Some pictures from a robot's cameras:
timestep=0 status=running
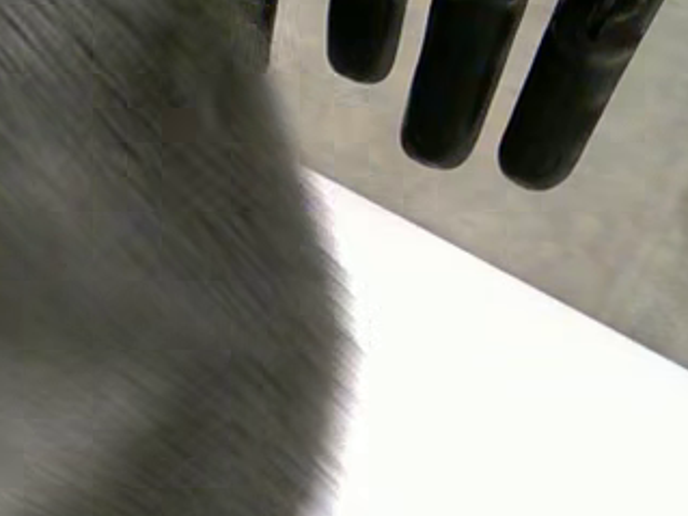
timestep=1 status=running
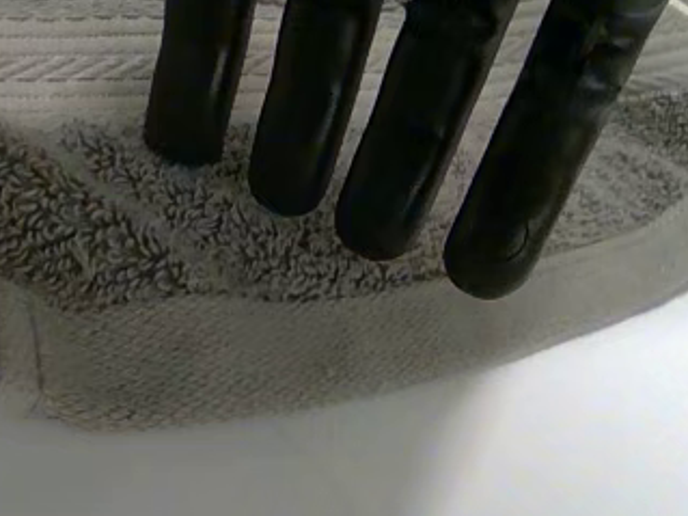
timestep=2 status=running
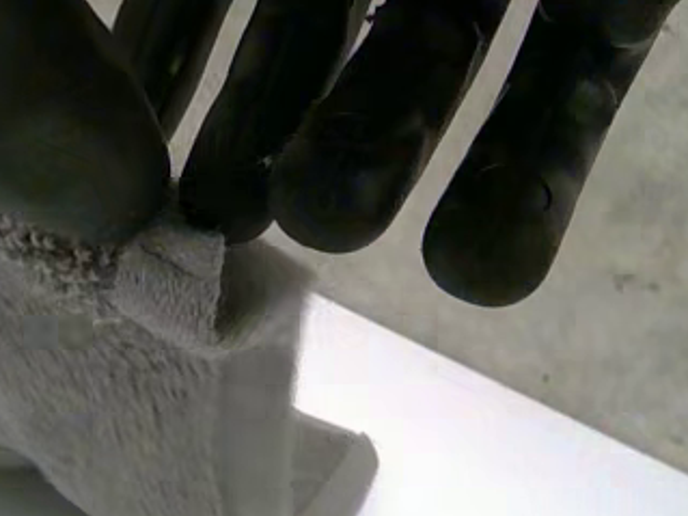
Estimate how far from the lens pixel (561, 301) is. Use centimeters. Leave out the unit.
62.6

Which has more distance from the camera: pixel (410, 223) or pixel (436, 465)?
pixel (410, 223)

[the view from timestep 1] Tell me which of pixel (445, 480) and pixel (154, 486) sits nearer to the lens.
pixel (154, 486)

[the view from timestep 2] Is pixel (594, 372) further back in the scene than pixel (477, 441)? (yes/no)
Yes

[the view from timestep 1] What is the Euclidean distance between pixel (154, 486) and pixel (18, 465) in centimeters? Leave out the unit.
1.8

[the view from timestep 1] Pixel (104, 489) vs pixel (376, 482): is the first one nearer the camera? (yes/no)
Yes

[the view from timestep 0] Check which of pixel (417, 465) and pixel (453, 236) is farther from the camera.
pixel (453, 236)

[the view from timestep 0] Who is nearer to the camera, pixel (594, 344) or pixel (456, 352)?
pixel (456, 352)

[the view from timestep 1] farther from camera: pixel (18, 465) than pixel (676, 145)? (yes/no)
No

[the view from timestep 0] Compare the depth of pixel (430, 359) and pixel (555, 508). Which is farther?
pixel (430, 359)

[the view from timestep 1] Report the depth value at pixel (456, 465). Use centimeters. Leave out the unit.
13.8

